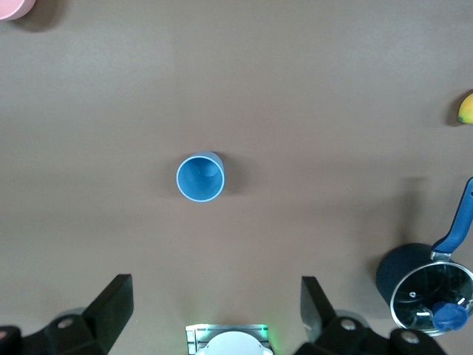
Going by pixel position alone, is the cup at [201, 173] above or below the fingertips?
Above

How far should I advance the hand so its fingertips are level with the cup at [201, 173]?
Approximately 41.4 centimeters

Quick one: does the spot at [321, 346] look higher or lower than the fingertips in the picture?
Lower

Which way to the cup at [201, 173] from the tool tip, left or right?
Left

